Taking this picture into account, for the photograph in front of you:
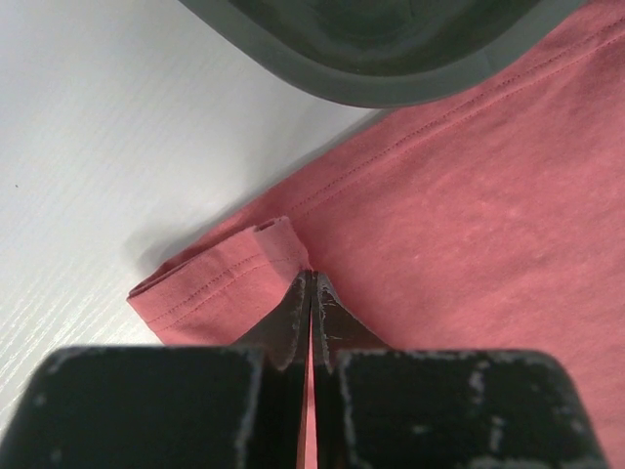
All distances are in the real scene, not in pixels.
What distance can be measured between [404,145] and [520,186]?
0.190 feet

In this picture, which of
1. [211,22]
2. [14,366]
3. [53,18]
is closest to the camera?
[211,22]

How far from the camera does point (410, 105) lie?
115mm

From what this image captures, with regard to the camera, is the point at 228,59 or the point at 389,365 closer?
the point at 389,365

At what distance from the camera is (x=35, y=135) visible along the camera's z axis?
17.9 centimetres

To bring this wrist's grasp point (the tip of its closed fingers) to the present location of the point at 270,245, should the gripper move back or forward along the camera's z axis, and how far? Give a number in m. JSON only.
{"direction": "forward", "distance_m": 0.028}

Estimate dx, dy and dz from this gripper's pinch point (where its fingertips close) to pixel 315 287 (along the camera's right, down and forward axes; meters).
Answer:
(0.002, 0.000, -0.024)

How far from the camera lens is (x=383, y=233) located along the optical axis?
18.2 cm

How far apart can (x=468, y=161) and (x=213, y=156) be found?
118 millimetres

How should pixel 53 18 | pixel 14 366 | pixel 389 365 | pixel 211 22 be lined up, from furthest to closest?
1. pixel 14 366
2. pixel 53 18
3. pixel 211 22
4. pixel 389 365

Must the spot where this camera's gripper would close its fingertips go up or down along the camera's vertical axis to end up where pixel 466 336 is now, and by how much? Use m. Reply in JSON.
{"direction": "down", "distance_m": 0.035}

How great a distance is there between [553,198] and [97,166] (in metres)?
0.218

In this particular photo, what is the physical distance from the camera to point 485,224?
17.9 cm

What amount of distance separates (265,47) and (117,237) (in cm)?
12.9

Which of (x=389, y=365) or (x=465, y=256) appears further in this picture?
(x=465, y=256)

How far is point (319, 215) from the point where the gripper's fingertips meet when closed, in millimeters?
42

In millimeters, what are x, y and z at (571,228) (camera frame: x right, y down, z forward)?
(123, -3, 177)

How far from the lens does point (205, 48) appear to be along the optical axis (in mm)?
166

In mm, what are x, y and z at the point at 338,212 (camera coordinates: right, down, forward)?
(12, -11, 180)

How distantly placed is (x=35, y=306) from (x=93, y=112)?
0.364ft

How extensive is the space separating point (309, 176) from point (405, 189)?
46mm

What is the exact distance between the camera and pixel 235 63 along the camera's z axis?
0.167 metres

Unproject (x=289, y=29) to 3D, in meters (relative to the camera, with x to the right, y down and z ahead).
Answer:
(-0.010, -0.086, 0.158)

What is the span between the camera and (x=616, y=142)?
16.5 cm

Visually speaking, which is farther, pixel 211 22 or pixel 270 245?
pixel 270 245

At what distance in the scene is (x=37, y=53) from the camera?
16.9cm

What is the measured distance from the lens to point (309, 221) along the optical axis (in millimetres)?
182
